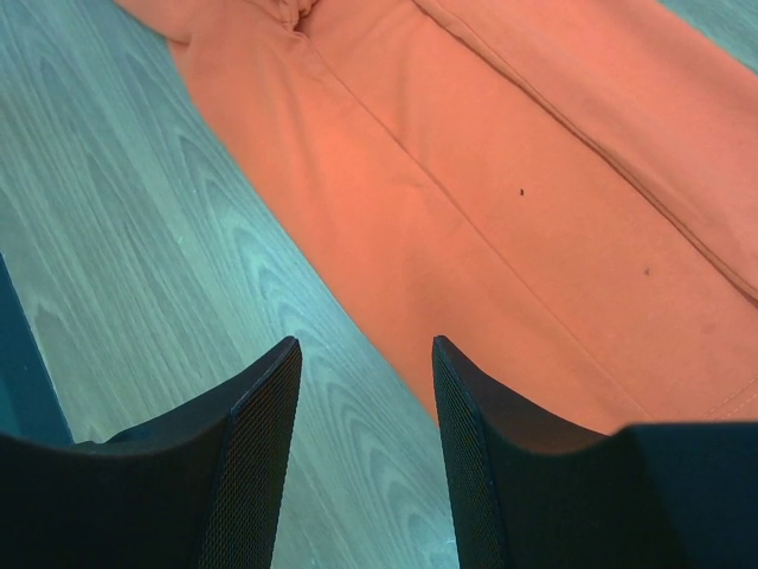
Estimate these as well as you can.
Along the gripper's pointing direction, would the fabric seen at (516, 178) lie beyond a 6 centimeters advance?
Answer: Yes
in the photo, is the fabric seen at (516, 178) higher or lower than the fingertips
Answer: The fabric seen at (516, 178) is higher in the photo.
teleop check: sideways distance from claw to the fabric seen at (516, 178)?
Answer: Looks like 8.6 centimeters right.
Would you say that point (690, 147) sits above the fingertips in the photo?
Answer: Yes.
